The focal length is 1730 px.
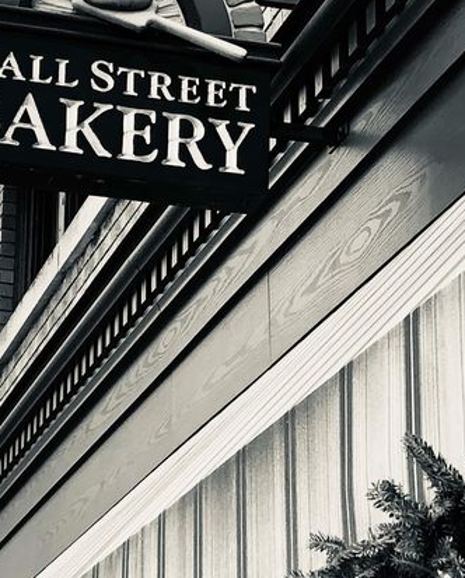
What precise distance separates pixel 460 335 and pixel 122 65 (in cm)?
145

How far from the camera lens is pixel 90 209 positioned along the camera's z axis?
29.1ft

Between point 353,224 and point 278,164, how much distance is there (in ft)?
1.91

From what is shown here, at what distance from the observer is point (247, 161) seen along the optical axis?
17.0ft

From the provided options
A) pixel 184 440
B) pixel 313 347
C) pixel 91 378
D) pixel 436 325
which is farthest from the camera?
pixel 91 378

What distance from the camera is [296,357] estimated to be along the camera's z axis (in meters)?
5.43

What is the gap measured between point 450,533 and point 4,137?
5.82ft

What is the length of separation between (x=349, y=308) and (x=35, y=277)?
529 centimetres

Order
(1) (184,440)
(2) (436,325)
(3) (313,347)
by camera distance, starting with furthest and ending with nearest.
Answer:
(1) (184,440) > (3) (313,347) > (2) (436,325)

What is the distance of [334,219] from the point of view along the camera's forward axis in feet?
17.7

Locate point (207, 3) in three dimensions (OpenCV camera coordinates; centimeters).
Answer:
(-8, -90, 542)

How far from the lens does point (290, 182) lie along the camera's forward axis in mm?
5721

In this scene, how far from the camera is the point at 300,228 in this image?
18.4ft

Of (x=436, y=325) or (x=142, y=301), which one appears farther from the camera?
(x=142, y=301)

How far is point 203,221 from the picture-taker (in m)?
6.43

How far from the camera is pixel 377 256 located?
501 centimetres

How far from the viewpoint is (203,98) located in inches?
203

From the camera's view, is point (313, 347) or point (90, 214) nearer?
point (313, 347)

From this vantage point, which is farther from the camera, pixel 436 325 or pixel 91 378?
pixel 91 378

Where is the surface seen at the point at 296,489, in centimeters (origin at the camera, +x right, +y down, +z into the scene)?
(19, 61, 527)

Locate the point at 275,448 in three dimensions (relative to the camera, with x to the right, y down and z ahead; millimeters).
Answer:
(134, 502, 5459)

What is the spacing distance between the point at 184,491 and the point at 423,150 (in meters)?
1.97

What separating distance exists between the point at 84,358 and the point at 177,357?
1.34 meters
